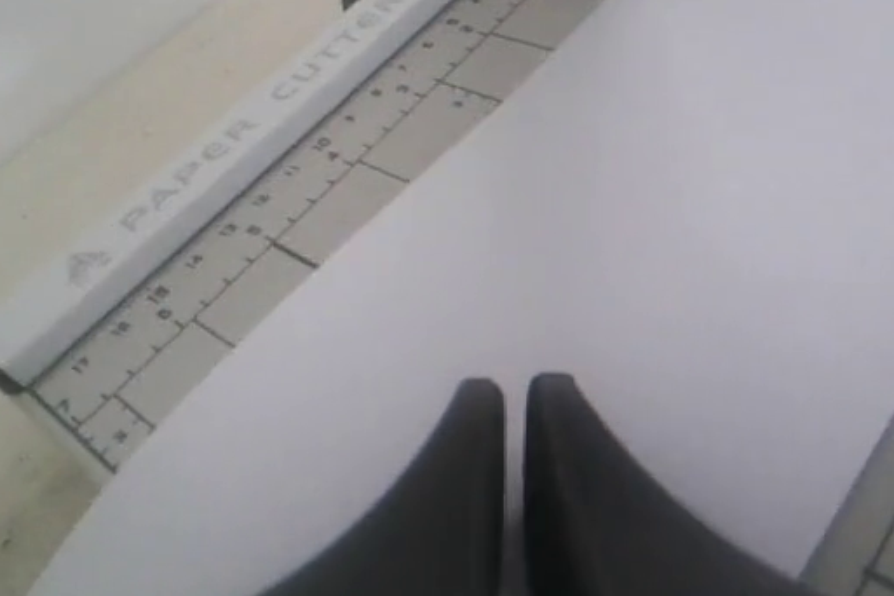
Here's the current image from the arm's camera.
The side of the gripper that the white paper located at <739, 203> is on is the right.
Moving straight along its axis, the tool tip reaches the level of the white paper located at <739, 203> after 2.2 inches.
